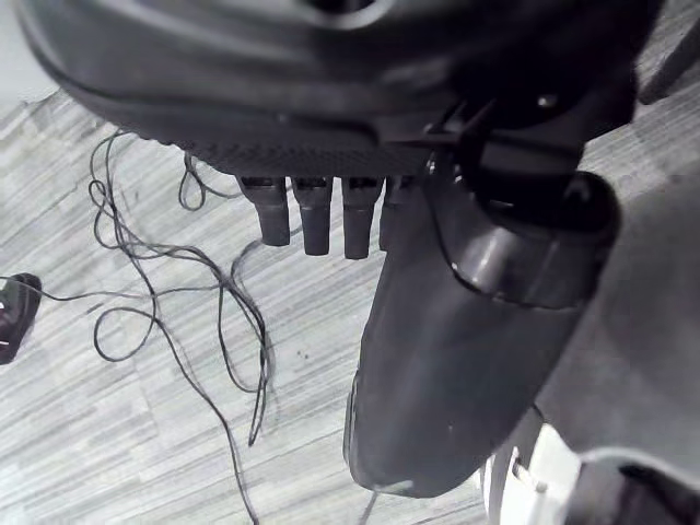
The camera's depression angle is 71°.
